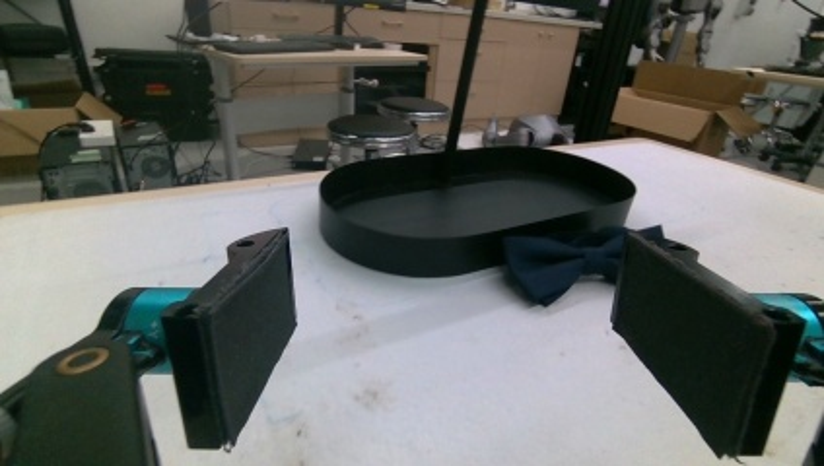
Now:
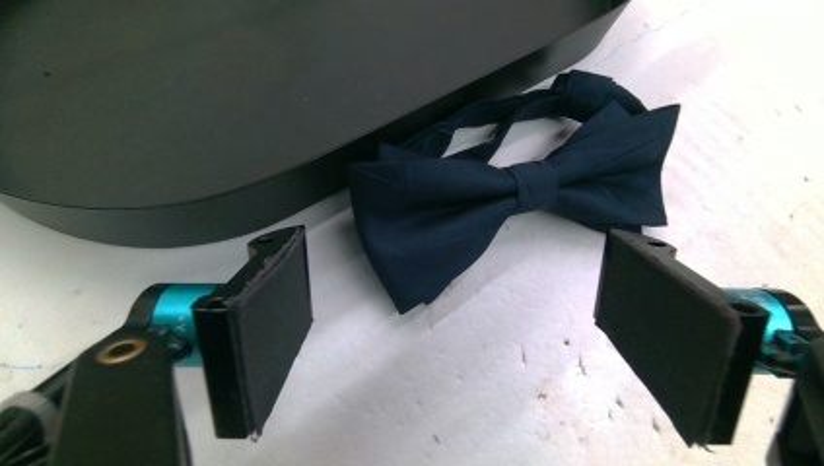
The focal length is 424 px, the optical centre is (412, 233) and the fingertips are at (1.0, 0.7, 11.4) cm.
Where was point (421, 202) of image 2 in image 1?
[536, 255]
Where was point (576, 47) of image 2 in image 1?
[607, 217]
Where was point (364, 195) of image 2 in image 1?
[510, 250]
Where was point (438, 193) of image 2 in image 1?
[544, 250]
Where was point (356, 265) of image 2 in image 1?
[505, 291]
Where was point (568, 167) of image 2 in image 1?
[609, 248]
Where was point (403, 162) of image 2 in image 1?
[526, 238]
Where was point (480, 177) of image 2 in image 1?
[564, 247]
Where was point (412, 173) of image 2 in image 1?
[531, 242]
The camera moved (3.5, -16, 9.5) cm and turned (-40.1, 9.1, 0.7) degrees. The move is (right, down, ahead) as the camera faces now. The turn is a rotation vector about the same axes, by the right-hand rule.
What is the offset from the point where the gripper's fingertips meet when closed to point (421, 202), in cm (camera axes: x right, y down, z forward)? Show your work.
Match in image 1: (536, 255)
Lens distortion: small
Without the rotation = (536, 255) rotated by (40.1, -9.1, -0.7) degrees = (482, -84)
Shift in y = -84 - 202 = -286 px
Pixels from centre = -84 - 233 = -317 px
Depth = (focal length · move down - pixels from centre · move ahead) / shift = (424 · (-16) - (-317) · 9.5) / (-286) = (-6784 - (-3011.5)) / (-286) = -3772.5 / (-286) = 13.2 cm
Right of the camera = (x - centre x) · depth / focal length = (421 - 412) · 13.2 / 424 = 0.3 cm
Down from the camera = (y - centre y) · depth / focal length = (202 - 233) · 13.2 / 424 = -1.0 cm
From the fingertips = (right, down, depth) - fingertips = (0.3, -1.0, 13.2) - (1.0, 0.7, 11.4) = (-0.7, -1.7, 1.8) cm
Between the fingers? no
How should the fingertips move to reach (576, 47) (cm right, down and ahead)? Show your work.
Match in image 1: (607, 217)
Lens distortion: small
Without the rotation = (607, 217) rotated by (40.1, -9.1, -0.7) degrees = (576, -140)
Shift in y = -140 - 47 = -187 px
Pixels from centre = -140 - 233 = -373 px
Depth = (focal length · move down - pixels from centre · move ahead) / shift = (424 · (-16) - (-373) · 9.5) / (-187) = (-6784 - (-3543.5)) / (-187) = -3240.5 / (-187) = 17.3 cm
Right of the camera ≈ 6.8 cm
Down from the camera ≈ -7.7 cm
From the fingertips = (right, down, depth) - fingertips = (6.8, -7.7, 17.3) - (1.0, 0.7, 11.4) = (5.8, -8.4, 5.9) cm
Between the fingers? no
